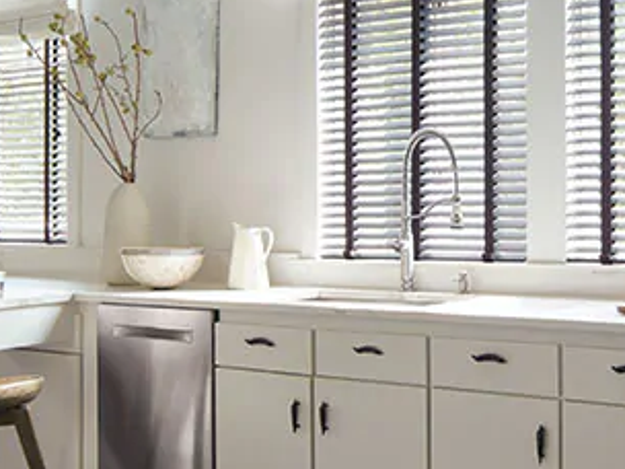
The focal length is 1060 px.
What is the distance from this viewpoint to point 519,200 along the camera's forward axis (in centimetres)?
392

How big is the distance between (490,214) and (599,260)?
1.44 feet

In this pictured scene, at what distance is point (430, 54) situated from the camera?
409 centimetres

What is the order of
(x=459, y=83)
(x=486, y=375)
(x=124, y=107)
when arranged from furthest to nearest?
(x=124, y=107) > (x=459, y=83) > (x=486, y=375)

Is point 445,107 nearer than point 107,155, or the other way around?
point 445,107

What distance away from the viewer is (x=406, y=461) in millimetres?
3446

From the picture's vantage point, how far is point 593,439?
312 cm

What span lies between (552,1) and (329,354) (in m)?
1.49

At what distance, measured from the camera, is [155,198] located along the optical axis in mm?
4841

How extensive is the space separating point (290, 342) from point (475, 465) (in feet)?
2.50

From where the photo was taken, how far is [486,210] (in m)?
3.99

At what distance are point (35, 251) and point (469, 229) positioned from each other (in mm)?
2329

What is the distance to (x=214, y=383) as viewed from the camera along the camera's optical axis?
3846mm

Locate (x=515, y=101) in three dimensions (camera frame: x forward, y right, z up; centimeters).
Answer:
(391, 75, 49)

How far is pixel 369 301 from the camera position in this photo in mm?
3902

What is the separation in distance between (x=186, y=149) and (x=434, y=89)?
124 cm

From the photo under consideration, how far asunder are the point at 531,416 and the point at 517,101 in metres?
1.25

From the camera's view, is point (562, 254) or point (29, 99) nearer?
point (562, 254)

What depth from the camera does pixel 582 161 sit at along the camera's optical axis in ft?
12.4

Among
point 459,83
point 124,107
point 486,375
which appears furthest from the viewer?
point 124,107

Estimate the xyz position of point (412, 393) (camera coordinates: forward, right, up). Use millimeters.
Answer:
(3430, 318, -509)

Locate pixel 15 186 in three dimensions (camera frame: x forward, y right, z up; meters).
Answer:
(5.39, -1.52, 0.25)

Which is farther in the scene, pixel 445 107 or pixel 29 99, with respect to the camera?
pixel 29 99
